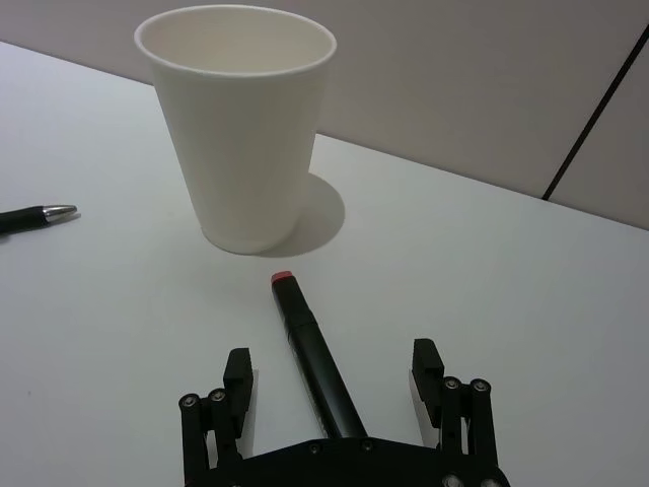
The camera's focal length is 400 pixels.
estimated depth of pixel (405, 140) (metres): 0.32
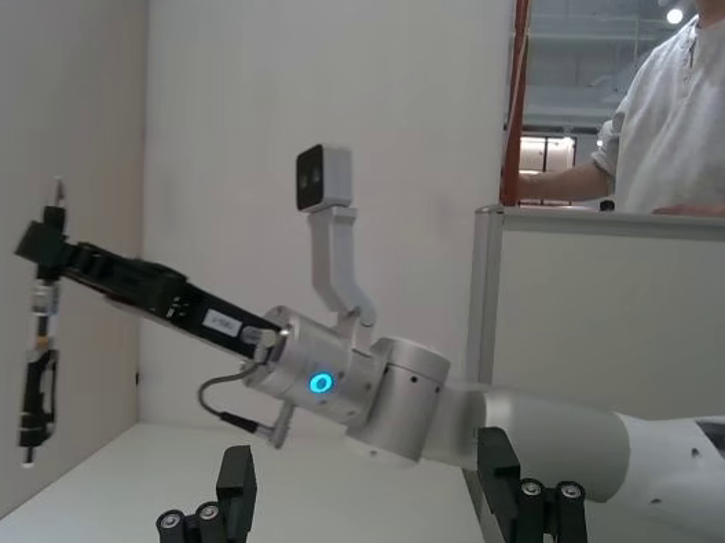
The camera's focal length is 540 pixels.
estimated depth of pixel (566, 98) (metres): 4.22
